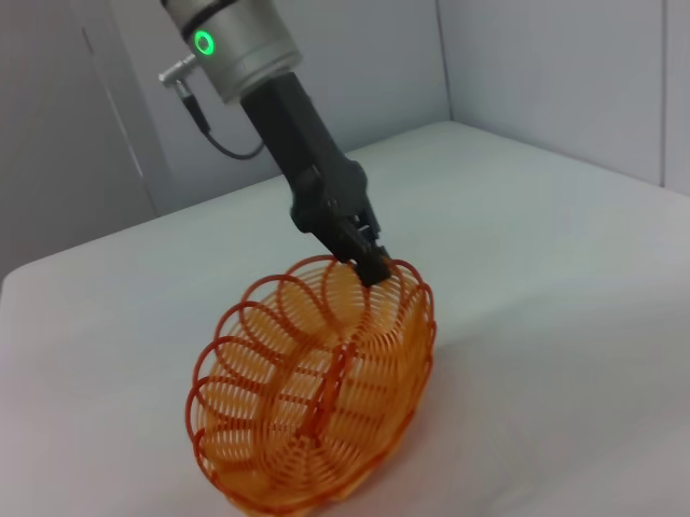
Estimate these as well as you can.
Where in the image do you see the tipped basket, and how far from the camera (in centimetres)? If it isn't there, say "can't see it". column 314, row 397, 42.0 cm
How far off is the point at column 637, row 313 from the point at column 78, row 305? 50.8 cm
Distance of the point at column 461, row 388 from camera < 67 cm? Yes
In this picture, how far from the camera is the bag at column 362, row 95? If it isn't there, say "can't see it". can't see it
